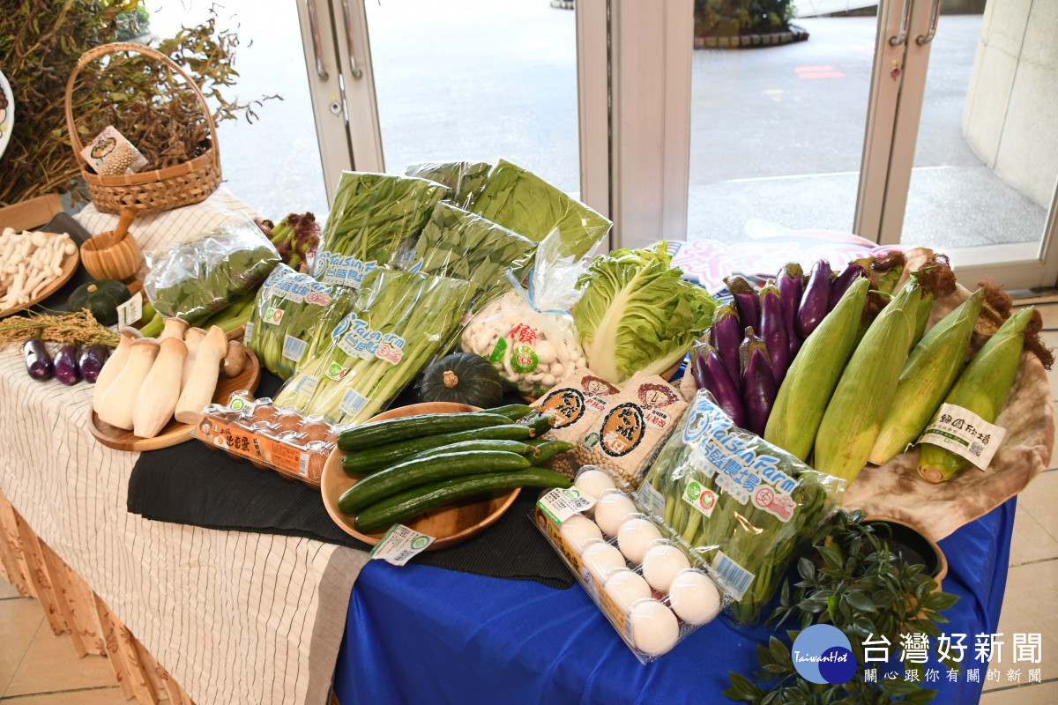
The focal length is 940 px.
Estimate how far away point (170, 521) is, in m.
1.399
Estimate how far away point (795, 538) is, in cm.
105.6
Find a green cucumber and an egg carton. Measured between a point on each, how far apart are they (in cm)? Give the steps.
Green cucumber: pixel (450, 494), depth ≈ 117.7 cm
Egg carton: pixel (630, 562), depth ≈ 110.7 cm
Difference across the image ≈ 22.9 cm
Depth difference = 117.7 - 110.7 = 7.0 cm
Total distance = √(difference across the image² + depth difference²) = √(22.9² + 7.0²) = 23.9 cm
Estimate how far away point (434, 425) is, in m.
1.267
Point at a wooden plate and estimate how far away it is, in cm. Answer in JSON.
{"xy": [432, 520], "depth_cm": 125.1}
